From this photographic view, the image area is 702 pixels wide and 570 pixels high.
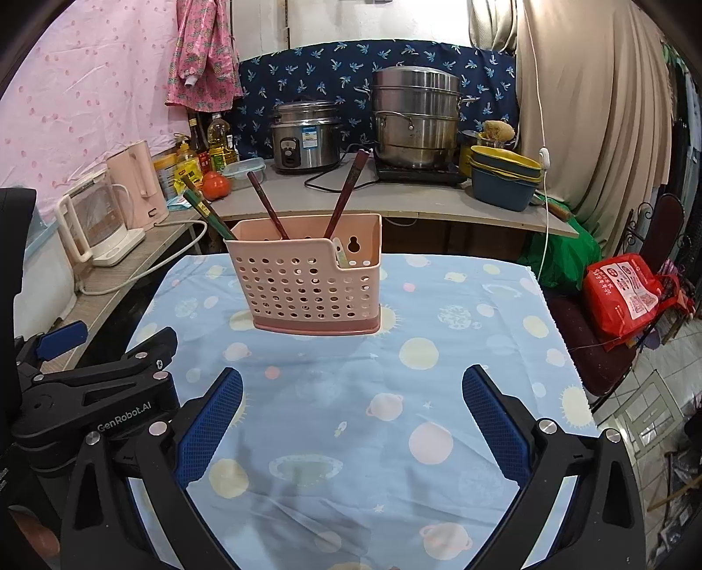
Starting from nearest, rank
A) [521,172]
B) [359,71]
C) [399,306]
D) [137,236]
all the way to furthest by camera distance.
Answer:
[399,306] → [137,236] → [521,172] → [359,71]

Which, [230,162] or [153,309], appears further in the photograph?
[230,162]

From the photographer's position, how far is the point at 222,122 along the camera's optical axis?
2.579 ft

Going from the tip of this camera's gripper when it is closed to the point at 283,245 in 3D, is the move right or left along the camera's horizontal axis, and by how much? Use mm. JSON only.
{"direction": "left", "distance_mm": 76}

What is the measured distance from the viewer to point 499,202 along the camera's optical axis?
63.9cm

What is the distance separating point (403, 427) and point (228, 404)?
224 millimetres

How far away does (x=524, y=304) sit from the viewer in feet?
1.290

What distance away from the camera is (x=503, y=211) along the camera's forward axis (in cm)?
63.7

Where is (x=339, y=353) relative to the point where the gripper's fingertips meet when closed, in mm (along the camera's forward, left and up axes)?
(213, 18, -39)

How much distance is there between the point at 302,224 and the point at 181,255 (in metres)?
0.497

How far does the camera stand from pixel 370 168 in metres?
0.902

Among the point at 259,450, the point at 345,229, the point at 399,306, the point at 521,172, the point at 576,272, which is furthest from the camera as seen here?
the point at 576,272

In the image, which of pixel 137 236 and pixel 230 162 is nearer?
pixel 137 236

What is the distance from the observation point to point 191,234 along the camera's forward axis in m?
0.661

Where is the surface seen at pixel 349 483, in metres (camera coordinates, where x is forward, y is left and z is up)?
(0.216, 0.003, -0.182)

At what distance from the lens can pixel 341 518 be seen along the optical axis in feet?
0.616

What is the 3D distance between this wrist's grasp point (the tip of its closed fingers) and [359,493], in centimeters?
17.1

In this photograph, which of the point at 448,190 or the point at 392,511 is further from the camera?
the point at 448,190

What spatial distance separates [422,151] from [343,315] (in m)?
0.605

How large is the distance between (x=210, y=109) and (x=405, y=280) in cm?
111.6

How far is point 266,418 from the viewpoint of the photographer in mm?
273

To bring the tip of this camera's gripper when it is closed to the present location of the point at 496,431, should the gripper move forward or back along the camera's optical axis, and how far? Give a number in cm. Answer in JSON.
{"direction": "back", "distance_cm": 5.8}

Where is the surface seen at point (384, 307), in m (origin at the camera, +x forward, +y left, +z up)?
(0.402, -0.047, -0.019)

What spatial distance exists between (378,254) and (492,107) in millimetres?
967

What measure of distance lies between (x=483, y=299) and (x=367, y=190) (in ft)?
1.513

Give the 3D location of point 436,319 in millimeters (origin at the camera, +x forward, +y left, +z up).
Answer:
(378, -120, -36)

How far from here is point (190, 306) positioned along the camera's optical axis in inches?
16.69
